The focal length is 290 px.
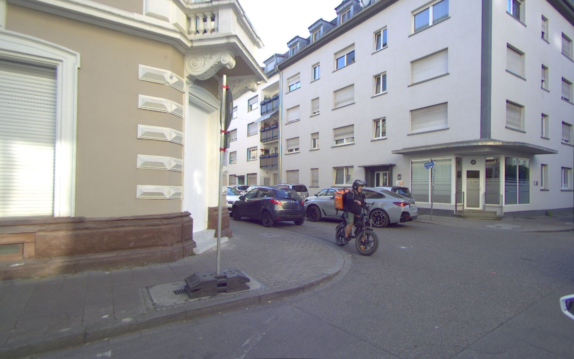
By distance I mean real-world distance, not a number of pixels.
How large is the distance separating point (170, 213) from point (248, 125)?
96.2ft

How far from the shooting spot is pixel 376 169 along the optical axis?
1929 cm

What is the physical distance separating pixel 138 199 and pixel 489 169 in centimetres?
1986

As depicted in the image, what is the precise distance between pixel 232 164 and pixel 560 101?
3125 centimetres

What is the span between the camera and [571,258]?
6.14 metres

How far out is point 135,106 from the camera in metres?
5.43

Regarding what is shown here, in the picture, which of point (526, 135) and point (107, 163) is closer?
point (107, 163)

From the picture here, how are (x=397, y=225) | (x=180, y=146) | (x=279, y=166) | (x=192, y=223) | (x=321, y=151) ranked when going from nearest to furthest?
(x=180, y=146) < (x=192, y=223) < (x=397, y=225) < (x=321, y=151) < (x=279, y=166)

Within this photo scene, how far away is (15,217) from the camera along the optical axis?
15.4 feet

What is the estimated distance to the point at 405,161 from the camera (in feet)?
55.4

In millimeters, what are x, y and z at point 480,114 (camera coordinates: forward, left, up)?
(13710, -8896, 3001)

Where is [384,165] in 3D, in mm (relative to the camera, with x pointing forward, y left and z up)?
(18044, -5855, 946)

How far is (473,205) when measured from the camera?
49.7ft

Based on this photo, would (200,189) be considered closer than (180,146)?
No

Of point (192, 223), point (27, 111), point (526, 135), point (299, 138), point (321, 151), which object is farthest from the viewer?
point (299, 138)

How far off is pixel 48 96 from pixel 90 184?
1573 mm

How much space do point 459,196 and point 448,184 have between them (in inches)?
39.3

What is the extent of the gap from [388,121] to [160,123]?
1508cm

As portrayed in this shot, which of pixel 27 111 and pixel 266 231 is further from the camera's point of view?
pixel 266 231

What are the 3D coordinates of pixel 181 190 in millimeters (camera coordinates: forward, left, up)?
(6196, 2280, -169)

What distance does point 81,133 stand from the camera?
499 centimetres

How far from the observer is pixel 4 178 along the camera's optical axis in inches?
184

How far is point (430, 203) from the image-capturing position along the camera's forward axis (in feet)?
51.4
